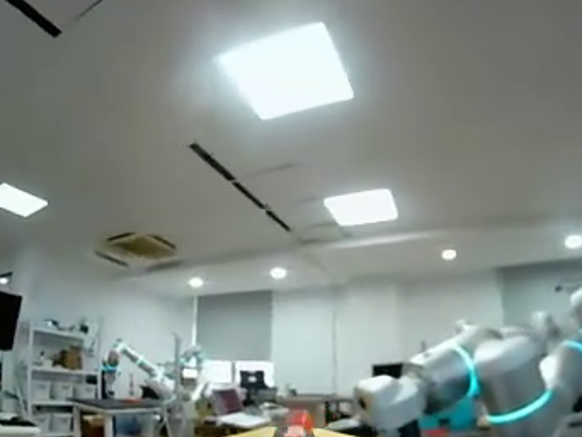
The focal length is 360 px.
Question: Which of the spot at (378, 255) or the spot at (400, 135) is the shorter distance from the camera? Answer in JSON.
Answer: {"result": "spot at (400, 135)"}

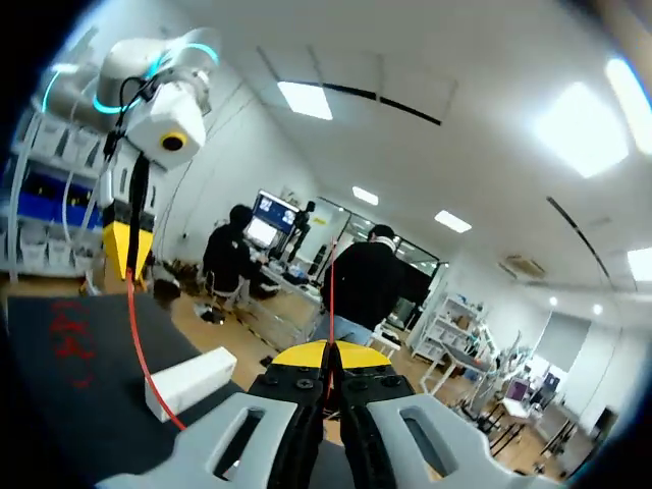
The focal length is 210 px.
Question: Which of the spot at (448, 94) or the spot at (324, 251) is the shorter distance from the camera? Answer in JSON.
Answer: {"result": "spot at (448, 94)"}

